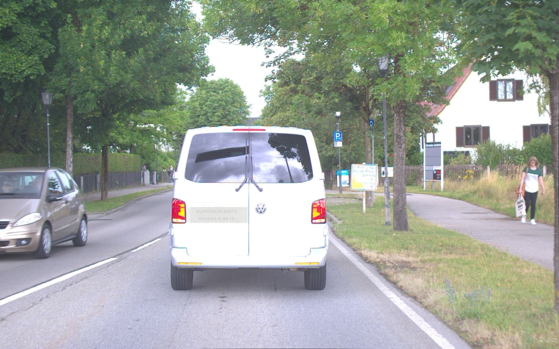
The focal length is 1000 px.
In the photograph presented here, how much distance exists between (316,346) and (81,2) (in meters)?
29.6

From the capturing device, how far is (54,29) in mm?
33556

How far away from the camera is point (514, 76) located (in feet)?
29.2

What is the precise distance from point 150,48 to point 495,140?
81.0ft

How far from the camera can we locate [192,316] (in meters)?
10.3

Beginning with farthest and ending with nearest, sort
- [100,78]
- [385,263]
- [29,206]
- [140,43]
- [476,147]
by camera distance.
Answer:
[476,147]
[140,43]
[100,78]
[29,206]
[385,263]

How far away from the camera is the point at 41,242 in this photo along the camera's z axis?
55.6ft

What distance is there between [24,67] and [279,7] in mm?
15031

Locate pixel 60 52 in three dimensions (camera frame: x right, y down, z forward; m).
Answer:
(-7.07, -3.84, 32.50)

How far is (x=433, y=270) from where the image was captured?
14103mm

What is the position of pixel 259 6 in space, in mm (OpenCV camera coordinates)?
(-336, -3029, 18469)

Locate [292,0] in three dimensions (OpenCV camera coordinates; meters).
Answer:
(0.28, -3.24, 19.07)

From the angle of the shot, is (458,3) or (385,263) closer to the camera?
(458,3)

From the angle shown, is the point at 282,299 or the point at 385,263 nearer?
the point at 282,299

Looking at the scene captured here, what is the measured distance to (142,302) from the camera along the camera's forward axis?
1124 centimetres

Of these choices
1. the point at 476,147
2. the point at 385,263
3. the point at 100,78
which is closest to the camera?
the point at 385,263

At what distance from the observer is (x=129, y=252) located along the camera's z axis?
1777 centimetres

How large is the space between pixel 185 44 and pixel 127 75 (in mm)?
3591

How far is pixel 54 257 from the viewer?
17.5 m

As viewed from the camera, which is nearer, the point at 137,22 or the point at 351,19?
the point at 351,19

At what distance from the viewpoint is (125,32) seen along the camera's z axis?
36426 mm

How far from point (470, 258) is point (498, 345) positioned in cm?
784

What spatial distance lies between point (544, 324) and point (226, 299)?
3784mm
